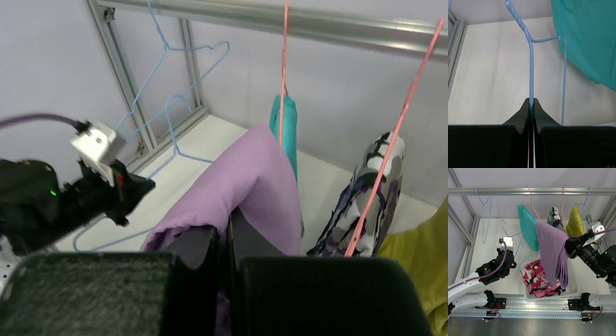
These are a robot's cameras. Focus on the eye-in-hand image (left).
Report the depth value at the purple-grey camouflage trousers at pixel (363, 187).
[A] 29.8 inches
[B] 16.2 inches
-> [B] 16.2 inches
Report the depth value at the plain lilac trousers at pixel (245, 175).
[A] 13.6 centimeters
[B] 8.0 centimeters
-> [A] 13.6 centimeters
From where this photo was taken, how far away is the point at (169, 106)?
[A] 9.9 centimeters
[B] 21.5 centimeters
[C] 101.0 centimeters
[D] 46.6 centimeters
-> [C] 101.0 centimeters
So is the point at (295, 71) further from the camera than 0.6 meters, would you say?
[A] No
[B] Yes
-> [B] Yes
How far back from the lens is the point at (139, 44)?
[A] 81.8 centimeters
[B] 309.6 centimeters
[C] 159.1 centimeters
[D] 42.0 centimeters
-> [A] 81.8 centimeters
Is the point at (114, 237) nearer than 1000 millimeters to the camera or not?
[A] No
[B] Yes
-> [B] Yes
